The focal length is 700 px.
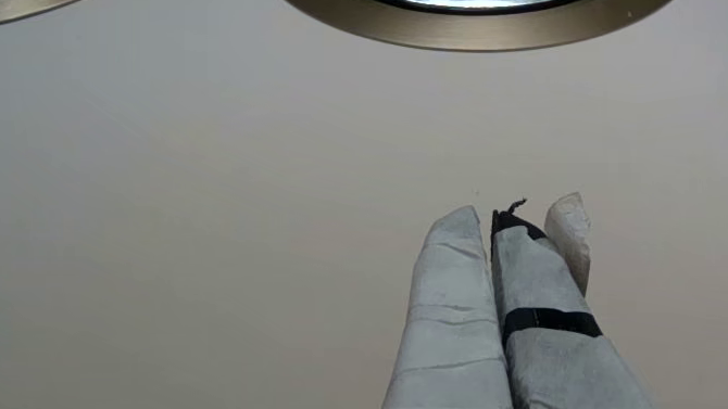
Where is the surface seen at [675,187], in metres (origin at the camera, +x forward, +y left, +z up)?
(0.301, -0.139, 0.008)

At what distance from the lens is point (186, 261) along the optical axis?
11.63 inches

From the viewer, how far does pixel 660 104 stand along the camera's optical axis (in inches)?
13.26

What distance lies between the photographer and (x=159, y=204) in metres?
0.317

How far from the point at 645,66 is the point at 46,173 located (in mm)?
297

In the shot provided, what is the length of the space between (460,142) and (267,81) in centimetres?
10.7

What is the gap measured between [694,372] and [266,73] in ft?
0.829

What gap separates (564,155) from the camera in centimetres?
32.0

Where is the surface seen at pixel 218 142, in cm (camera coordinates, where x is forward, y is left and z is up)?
(34.2, 6.8, 2.9)

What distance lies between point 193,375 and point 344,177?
0.111 metres

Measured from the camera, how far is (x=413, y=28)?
39.1cm

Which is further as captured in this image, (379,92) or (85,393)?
(379,92)

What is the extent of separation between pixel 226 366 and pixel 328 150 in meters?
0.117

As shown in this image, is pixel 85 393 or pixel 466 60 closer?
pixel 85 393

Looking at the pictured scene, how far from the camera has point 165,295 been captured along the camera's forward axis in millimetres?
284

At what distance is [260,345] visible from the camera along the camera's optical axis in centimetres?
26.6

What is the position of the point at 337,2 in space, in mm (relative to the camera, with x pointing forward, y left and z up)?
(414, 14, 115)

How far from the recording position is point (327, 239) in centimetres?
29.8

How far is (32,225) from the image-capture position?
31.4cm

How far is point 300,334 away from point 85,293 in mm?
90
